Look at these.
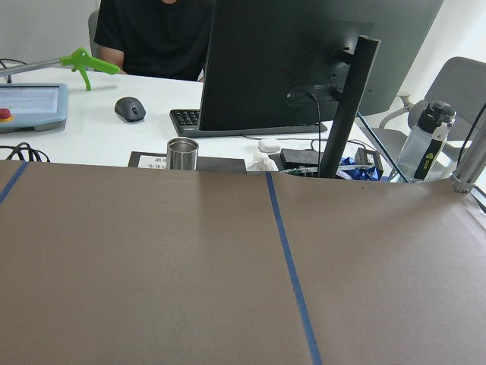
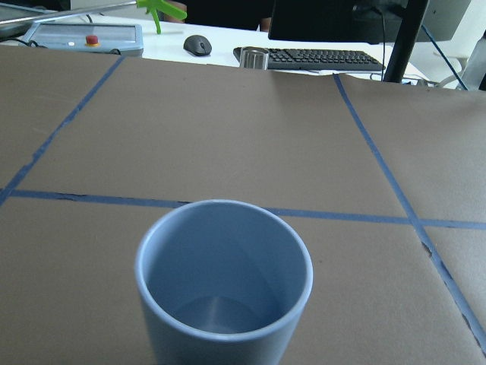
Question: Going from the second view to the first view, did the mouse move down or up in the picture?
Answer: down

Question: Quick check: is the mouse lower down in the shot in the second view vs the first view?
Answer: no

